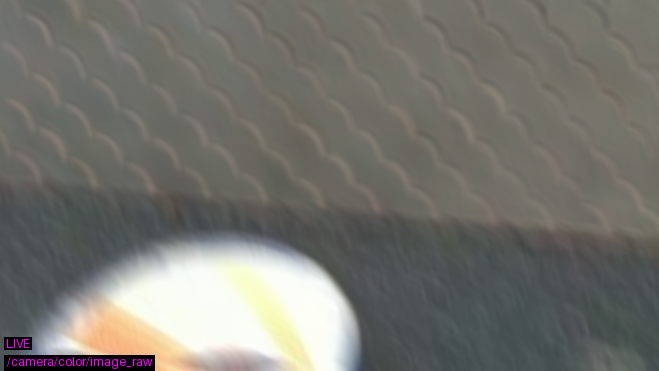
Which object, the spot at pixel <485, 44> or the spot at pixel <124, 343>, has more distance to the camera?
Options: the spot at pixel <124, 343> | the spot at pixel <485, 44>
the spot at pixel <485, 44>
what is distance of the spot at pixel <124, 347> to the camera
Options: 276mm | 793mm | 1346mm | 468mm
276mm
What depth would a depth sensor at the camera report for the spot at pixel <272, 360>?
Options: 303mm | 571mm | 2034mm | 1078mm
303mm
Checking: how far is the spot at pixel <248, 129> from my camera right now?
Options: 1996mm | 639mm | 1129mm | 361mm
361mm
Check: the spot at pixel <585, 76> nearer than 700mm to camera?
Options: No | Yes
Yes
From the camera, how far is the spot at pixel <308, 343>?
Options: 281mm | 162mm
281mm
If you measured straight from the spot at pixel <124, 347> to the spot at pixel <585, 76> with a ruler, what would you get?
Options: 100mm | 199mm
199mm
